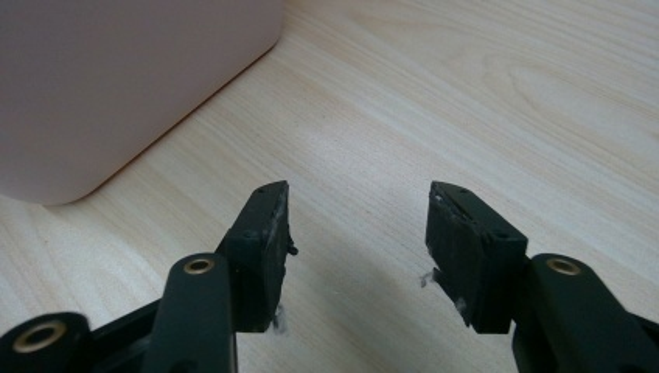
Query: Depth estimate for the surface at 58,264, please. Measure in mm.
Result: 129 mm
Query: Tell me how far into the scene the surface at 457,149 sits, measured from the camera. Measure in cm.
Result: 15.0 cm
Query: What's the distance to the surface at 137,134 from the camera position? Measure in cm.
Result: 14.0 cm
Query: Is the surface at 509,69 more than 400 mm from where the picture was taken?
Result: No
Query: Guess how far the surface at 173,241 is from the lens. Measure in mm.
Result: 132 mm
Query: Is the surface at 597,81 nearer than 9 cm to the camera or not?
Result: No
